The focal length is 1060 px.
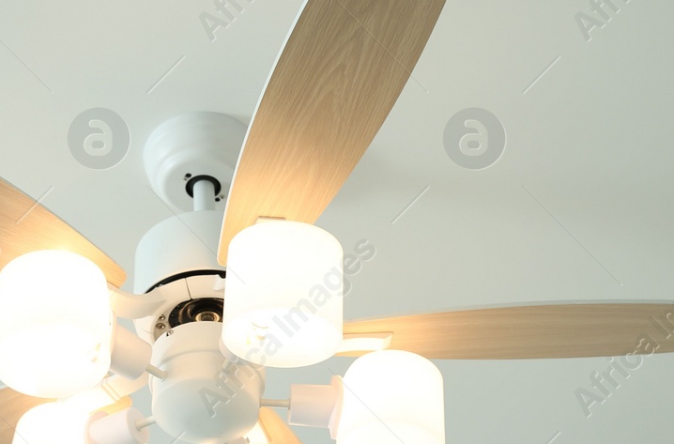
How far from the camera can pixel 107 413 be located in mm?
1061

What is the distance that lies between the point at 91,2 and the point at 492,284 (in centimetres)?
71

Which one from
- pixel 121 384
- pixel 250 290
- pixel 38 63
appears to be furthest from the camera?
pixel 38 63

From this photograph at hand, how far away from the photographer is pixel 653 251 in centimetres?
158

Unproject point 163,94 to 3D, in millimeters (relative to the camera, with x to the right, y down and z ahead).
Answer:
(-221, -162, 1366)

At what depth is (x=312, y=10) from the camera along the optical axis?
2.93ft

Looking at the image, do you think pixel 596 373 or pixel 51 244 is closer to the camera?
pixel 51 244

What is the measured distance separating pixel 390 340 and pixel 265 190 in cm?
21

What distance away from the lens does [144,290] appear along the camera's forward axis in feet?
3.80

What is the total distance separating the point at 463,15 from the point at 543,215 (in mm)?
336

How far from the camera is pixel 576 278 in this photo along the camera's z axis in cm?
160

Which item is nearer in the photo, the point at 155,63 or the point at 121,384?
the point at 121,384

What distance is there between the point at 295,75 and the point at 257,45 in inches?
16.1

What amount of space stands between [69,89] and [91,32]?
0.08 meters

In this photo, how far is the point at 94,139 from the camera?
1.39 m

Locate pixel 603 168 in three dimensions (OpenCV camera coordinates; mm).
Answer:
(363, -71, 1486)

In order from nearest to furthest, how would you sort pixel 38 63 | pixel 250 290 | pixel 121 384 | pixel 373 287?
pixel 250 290
pixel 121 384
pixel 38 63
pixel 373 287

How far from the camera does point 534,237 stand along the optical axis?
60.7 inches

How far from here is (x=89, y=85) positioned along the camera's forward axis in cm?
135

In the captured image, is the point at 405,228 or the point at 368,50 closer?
the point at 368,50

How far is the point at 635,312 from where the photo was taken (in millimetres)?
1091

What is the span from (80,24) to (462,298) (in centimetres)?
69

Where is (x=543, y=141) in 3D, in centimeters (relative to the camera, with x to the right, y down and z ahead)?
(27, -11, 145)
